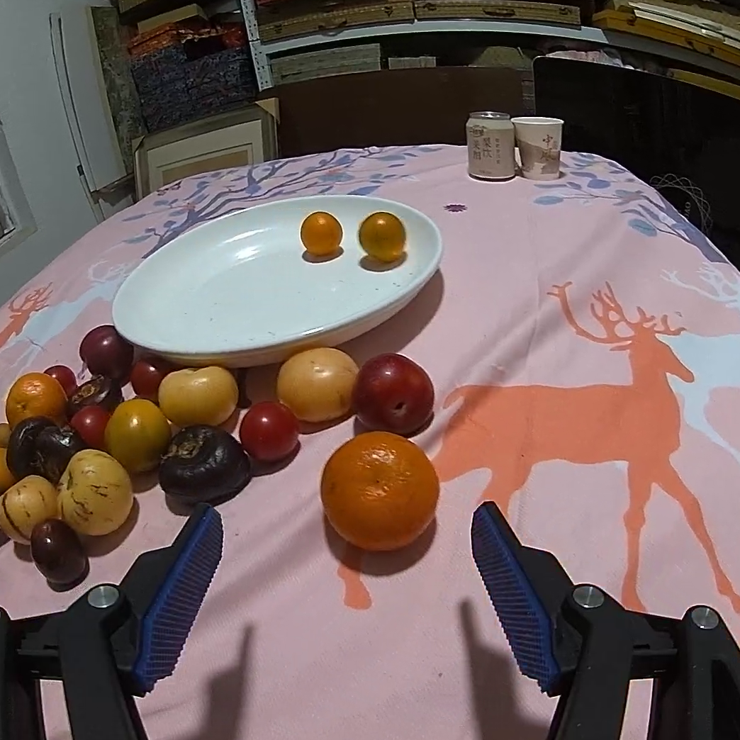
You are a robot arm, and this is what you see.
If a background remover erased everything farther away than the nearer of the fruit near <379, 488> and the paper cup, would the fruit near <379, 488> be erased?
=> No
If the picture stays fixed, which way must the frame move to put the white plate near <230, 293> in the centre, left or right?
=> Left
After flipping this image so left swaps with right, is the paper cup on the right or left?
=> Left
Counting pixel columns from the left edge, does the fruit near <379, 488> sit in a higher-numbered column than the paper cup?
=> No
